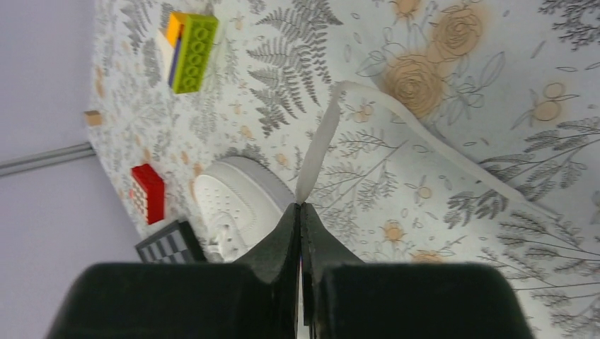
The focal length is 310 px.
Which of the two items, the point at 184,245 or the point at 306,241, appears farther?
the point at 184,245

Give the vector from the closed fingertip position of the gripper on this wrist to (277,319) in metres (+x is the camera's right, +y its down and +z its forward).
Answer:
(-0.004, 0.009, -0.093)

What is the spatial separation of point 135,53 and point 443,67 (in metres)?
0.46

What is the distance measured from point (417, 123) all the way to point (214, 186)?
0.672ft

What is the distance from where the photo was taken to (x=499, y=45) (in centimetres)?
17.1

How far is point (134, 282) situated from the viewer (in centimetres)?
3.3

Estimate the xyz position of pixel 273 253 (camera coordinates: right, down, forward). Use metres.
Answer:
(-0.008, 0.023, 0.087)

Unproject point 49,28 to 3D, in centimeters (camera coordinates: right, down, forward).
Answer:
(-43.6, -24.9, 52.2)

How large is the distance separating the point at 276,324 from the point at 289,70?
0.828 ft

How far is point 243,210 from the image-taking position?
295mm

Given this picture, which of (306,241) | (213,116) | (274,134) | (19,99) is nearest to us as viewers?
(306,241)

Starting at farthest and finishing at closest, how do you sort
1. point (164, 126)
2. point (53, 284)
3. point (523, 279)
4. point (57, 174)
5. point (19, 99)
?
point (57, 174)
point (53, 284)
point (19, 99)
point (164, 126)
point (523, 279)

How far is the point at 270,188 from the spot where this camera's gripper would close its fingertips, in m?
0.16

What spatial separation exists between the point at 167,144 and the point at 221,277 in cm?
50.5

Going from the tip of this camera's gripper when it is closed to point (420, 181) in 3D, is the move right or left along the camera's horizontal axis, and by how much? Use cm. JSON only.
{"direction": "right", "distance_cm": 8.8}

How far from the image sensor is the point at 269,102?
307 mm

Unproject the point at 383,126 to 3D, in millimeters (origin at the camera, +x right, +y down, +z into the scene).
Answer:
(61, -36, 234)

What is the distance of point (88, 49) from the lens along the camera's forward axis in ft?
1.94

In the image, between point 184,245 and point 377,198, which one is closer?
point 377,198

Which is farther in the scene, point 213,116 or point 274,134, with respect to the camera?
point 213,116

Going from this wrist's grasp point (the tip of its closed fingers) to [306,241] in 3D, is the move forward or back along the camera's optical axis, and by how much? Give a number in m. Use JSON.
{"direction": "back", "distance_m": 0.052}

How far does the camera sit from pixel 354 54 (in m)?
0.23

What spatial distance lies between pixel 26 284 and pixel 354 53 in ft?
2.81

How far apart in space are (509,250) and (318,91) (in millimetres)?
184

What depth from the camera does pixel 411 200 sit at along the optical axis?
0.778ft

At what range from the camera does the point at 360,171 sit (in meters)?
0.26

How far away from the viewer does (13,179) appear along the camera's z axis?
747 mm
